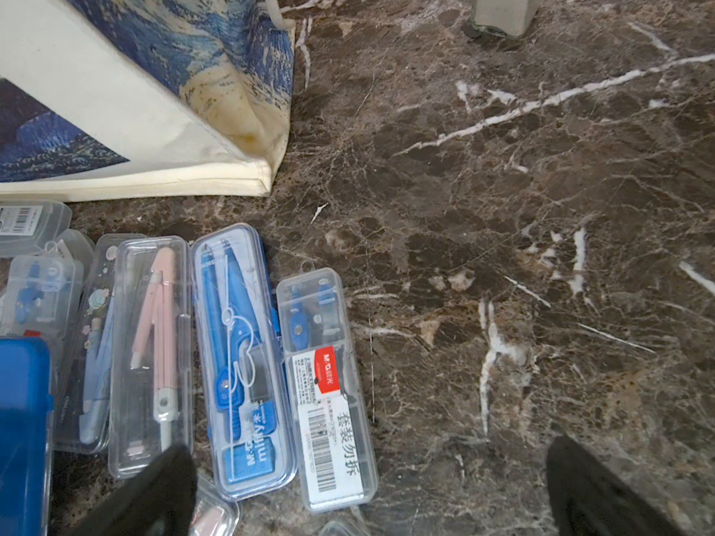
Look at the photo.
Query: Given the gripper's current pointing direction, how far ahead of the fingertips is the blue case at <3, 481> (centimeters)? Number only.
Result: 7.3
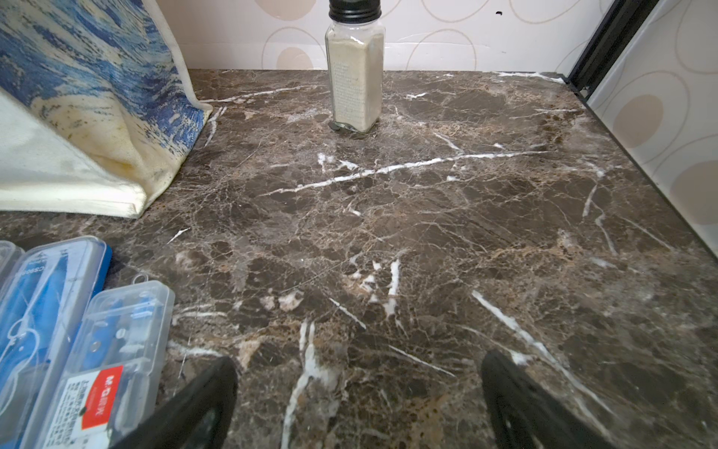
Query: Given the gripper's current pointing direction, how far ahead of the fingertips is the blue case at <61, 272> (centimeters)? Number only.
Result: 7.0
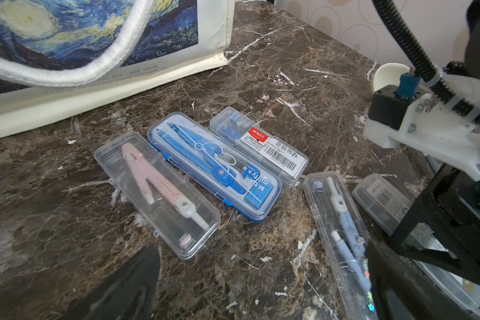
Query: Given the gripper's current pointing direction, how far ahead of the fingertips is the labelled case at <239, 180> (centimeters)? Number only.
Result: 10.6
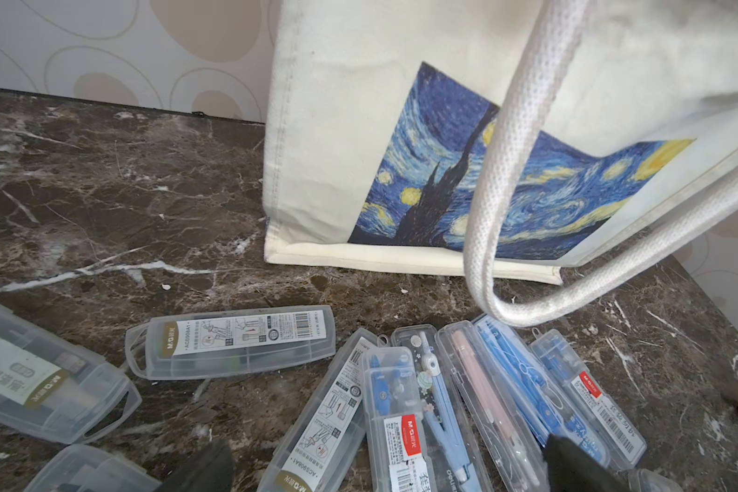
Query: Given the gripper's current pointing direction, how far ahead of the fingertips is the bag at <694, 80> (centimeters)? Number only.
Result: 10.7
